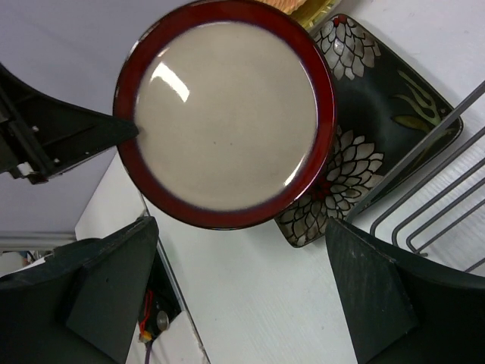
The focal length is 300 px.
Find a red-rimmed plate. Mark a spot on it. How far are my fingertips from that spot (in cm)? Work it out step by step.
Where the fingertips would meet: at (239, 222), depth ≈ 14.9 cm
Red-rimmed plate: at (224, 89), depth ≈ 28.0 cm
Forward = object depth - fingertip depth = 28.0 - 14.9 = 13.1 cm
Right of the fingertips ≈ -1.4 cm
Down from the fingertips ≈ -10.6 cm
Distance = √(forward² + right² + down²) = √(13.1² + (-1.4)² + (-10.6)²) = 16.9 cm
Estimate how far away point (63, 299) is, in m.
0.073
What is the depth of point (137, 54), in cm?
27.4
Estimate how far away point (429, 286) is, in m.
0.064
